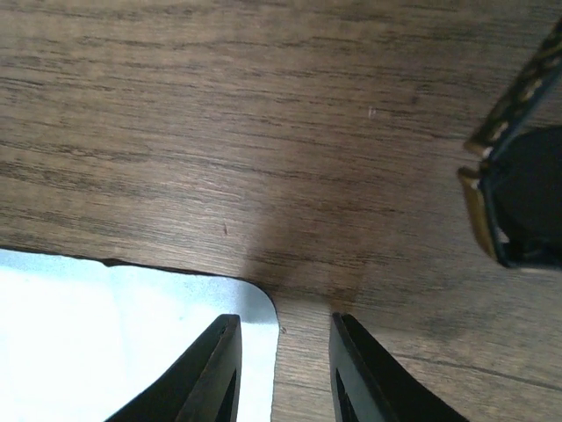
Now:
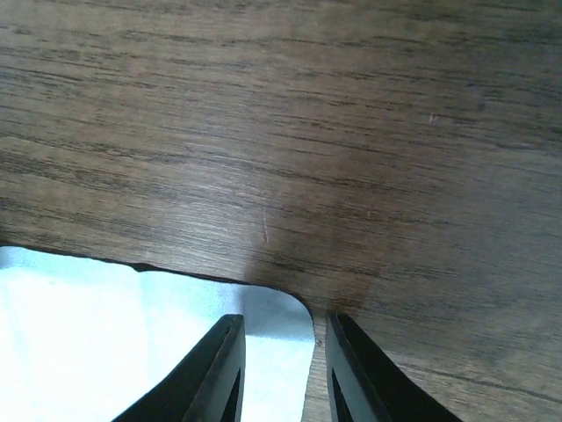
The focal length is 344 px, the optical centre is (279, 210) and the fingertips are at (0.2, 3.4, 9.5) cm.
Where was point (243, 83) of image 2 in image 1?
[195, 84]
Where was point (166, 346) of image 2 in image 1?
[140, 338]
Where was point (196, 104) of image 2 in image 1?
[152, 104]
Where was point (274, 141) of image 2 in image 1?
[227, 138]
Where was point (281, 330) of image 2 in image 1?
[246, 318]
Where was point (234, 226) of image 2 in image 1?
[196, 220]
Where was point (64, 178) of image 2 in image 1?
[33, 178]
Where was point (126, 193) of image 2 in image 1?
[93, 192]
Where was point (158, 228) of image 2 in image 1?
[125, 224]
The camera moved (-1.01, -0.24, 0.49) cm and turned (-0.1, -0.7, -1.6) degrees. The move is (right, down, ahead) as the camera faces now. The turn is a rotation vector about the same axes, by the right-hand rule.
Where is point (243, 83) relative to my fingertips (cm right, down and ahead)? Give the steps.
Same point in image 1: (195, 84)
Lens distortion: small
Without the rotation = (195, 84) rotated by (0.1, 0.7, 1.6) degrees = (203, 81)
Disparity in x = 203 - 243 = -40 px
Pixels from centre = 203 - 279 = -76 px
Depth = (focal length * move right - pixels from centre * move ahead) / disparity = (344 * (-1.01) - (-76) * 0.49) / (-40) = (-347.44 - (-37.24)) / (-40) = -310.2 / (-40) = 7.8 cm
Right of the camera = (x - centre x) * depth / focal length = (243 - 279) * 7.8 / 344 = -0.8 cm
Down from the camera = (y - centre y) * depth / focal length = (83 - 210) * 7.8 / 344 = -2.9 cm
From the fingertips = (right, down, depth) - fingertips = (-0.8, -2.9, 7.8) - (0.2, 3.4, 9.5) = (-1.0, -6.3, -1.7) cm
If I closed now, would that point be between the fingertips? no
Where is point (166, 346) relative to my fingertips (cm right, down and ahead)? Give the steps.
Same point in image 1: (140, 338)
Lens distortion: small
Without the rotation = (140, 338) rotated by (0.1, 0.7, 1.6) degrees = (141, 333)
Disparity in x = 141 - 166 = -25 px
Pixels from centre = 141 - 279 = -138 px
Depth = (focal length * move right - pixels from centre * move ahead) / disparity = (344 * (-1.01) - (-138) * 0.49) / (-25) = (-347.44 - (-67.62)) / (-25) = -279.82 / (-25) = 11.2 cm
Right of the camera = (x - centre x) * depth / focal length = (166 - 279) * 11.2 / 344 = -3.7 cm
Down from the camera = (y - centre y) * depth / focal length = (346 - 210) * 11.2 / 344 = 4.4 cm
From the fingertips = (right, down, depth) - fingertips = (-3.7, 4.4, 11.2) - (0.2, 3.4, 9.5) = (-3.9, 1.0, 1.7) cm
If I closed now, would that point be between the fingertips? maybe
